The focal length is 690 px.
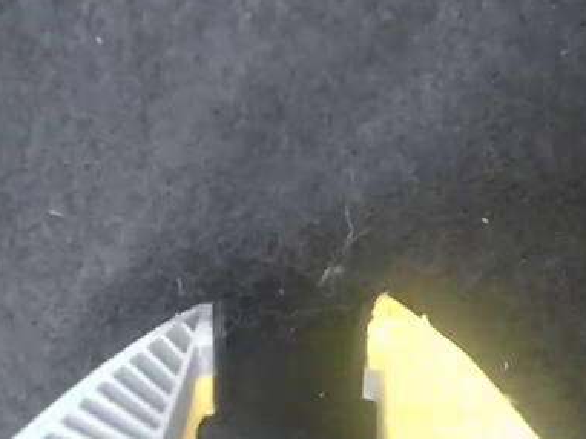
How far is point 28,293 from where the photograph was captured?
97 millimetres

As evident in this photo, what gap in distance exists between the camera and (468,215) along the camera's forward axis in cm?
9.6

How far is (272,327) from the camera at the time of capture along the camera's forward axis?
100mm

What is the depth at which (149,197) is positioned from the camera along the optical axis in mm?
94

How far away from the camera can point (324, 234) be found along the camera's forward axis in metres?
0.096

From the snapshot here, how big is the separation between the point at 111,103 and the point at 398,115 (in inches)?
1.47

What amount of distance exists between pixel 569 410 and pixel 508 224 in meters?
0.032

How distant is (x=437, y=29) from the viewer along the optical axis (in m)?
0.088

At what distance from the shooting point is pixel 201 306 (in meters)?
0.096

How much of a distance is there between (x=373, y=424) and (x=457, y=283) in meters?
0.026

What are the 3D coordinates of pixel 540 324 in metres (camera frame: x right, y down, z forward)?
(0.036, 0.015, 0.101)

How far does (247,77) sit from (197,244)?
0.024 meters

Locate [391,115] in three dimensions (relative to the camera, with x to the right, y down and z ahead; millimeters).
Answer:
(13, -14, 91)

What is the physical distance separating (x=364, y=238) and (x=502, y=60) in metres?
0.030

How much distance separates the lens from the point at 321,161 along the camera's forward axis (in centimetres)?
9.3

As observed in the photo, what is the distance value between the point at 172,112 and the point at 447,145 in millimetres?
37

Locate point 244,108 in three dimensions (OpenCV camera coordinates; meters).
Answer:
(-0.006, -0.014, 0.091)

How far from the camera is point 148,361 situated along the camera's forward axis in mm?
94
